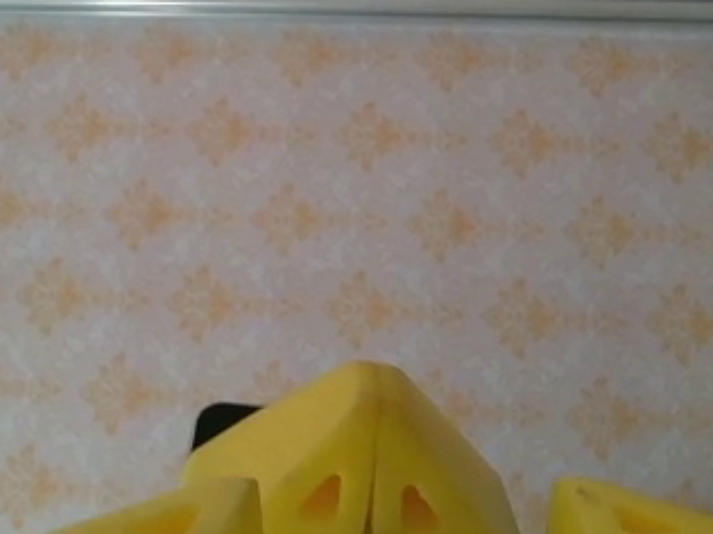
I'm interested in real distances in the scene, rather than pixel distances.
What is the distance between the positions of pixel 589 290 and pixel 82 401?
1.306ft

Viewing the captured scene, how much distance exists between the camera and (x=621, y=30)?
27.77 inches

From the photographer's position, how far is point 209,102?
0.736m

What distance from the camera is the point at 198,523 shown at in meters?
0.082

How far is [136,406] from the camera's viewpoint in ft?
2.284

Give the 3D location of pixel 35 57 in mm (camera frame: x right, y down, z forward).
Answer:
(-275, -180, 758)

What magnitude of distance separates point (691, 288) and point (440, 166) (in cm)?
21.6

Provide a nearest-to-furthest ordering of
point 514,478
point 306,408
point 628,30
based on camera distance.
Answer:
point 306,408 → point 514,478 → point 628,30

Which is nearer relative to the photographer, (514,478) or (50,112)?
(514,478)

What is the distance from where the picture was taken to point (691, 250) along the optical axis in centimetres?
67.3

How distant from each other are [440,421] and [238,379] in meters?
0.581

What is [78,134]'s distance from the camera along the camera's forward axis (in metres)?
0.742

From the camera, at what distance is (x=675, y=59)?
701 millimetres

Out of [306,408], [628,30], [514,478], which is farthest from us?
[628,30]

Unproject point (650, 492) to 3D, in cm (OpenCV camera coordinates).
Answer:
(21.3, 16.2, 64.5)

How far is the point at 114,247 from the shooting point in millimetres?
721

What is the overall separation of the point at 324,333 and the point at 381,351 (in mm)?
46

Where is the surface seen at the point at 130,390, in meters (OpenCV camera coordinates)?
(-0.173, 0.093, 0.699)

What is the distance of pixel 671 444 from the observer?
2.130 ft

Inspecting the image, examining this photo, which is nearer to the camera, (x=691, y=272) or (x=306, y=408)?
(x=306, y=408)

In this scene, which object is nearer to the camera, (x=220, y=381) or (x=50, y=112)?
(x=220, y=381)

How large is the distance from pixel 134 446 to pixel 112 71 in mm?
309

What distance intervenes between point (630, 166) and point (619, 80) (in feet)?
0.242
